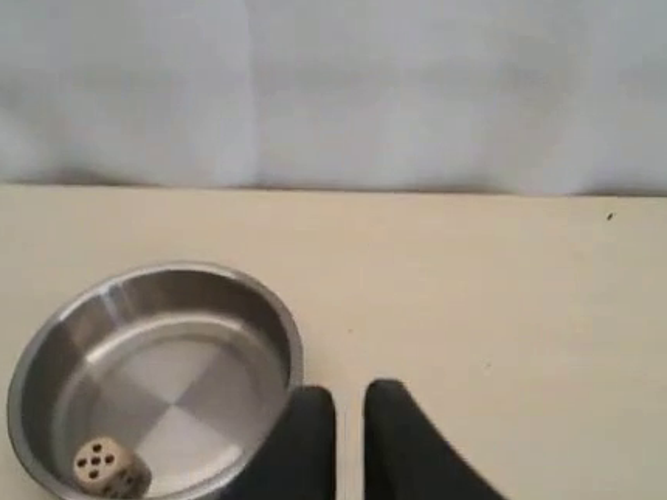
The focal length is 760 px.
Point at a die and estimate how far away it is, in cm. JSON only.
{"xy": [107, 469], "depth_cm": 43.8}
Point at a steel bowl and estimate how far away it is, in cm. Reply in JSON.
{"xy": [172, 361], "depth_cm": 52.2}
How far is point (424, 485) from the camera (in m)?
0.083
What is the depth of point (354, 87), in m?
0.551
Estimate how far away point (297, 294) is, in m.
0.555
